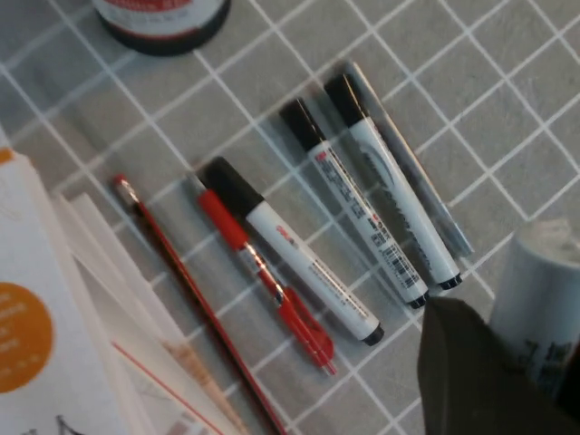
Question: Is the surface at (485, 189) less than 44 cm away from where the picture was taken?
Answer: yes

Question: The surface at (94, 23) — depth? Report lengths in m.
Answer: The camera is 0.329 m from the surface at (94, 23).

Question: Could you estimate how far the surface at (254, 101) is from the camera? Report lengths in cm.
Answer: 33.2 cm.

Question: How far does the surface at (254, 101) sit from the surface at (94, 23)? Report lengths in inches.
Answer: About 4.1 in.

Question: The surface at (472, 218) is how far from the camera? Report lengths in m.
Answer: 0.338 m or so.

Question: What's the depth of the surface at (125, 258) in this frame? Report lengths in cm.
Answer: Roughly 31.3 cm.

